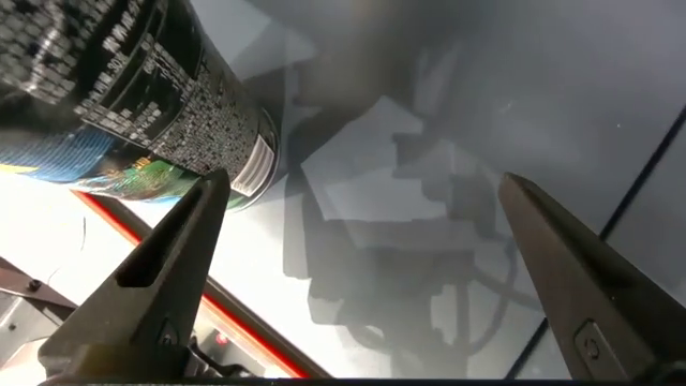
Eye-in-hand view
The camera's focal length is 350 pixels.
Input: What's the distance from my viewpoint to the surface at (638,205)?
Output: Approximately 19.3 centimetres
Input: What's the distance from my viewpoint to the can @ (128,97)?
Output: Approximately 8.3 centimetres
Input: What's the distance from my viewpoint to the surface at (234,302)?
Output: Approximately 18.9 centimetres
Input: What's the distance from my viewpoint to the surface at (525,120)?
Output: Approximately 20.3 centimetres
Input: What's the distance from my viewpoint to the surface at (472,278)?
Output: Approximately 18.8 centimetres
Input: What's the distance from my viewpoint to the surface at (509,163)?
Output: Approximately 19.9 centimetres
